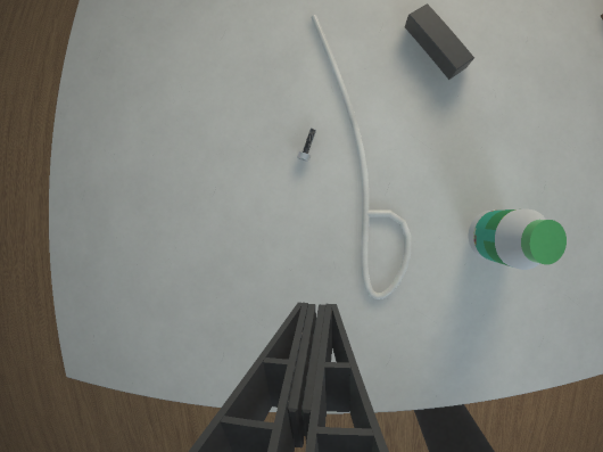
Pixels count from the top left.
### how far in front of the tool tip is the bolt located at (307,146), along the approach
Report lengths in mm.
229 millimeters.

### How much farther forward along the gripper's axis is the point at (426,402) than the fingertips? Report lengths in mm.
Approximately 144 millimeters.

### What up/down adjustment of the end effector, in its own frame, centers it on the block located at (438,41)? Report lengths in mm.
Around 90 millimeters up, I think.

### Camera view: the bottle located at (517,238) left or right of the gripper?
I'd say right.

